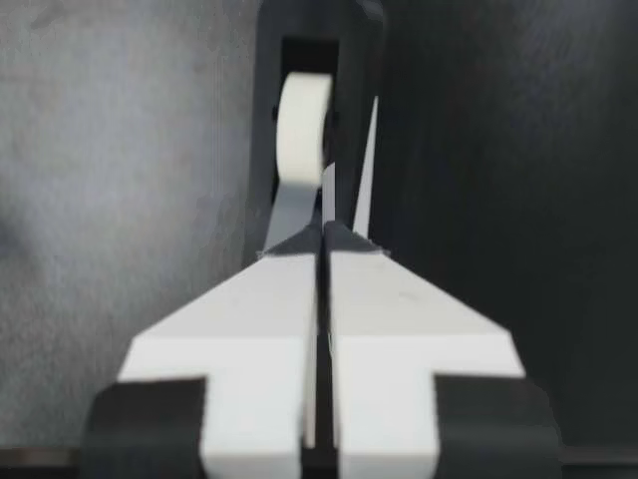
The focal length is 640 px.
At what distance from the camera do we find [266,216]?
30.8 cm

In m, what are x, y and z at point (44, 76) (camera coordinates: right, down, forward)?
(-0.159, -0.101, 0.371)

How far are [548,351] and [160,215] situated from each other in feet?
0.736

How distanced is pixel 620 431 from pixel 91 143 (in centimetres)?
32.9

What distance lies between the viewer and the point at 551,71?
0.336 metres

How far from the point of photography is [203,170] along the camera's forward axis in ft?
1.176

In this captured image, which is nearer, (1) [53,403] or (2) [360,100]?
(2) [360,100]

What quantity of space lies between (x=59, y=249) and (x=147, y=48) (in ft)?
0.416

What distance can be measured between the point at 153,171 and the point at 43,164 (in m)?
0.067

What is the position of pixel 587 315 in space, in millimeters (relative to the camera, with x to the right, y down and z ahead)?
(142, 35, 331)

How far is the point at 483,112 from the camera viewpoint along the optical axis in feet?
1.115

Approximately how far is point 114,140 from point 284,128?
0.425 ft

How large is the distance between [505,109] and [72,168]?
246mm

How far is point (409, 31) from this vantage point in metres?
0.346

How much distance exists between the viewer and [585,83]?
334mm

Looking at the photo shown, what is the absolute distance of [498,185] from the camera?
0.338m

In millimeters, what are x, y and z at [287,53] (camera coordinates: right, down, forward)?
(-14, -94, 306)

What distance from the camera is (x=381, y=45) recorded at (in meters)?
0.337

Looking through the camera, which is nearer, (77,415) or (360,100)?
(360,100)

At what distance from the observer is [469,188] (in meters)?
0.340
